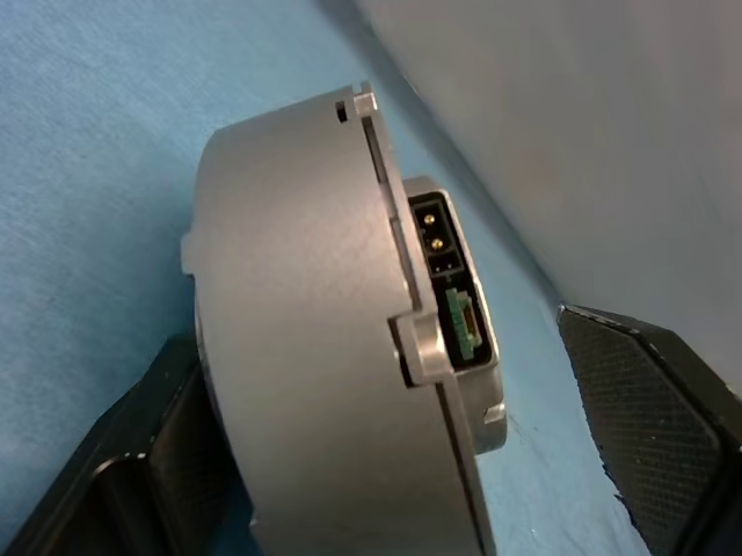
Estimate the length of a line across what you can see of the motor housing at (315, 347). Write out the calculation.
True span ≈ 5.0 cm
Endpoints: (205, 377), (486, 303)
Span in the image = √((486 - 205)² + (377 - 303)²) = 291 px
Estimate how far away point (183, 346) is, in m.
0.08
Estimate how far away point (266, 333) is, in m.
0.07
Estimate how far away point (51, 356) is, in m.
0.08
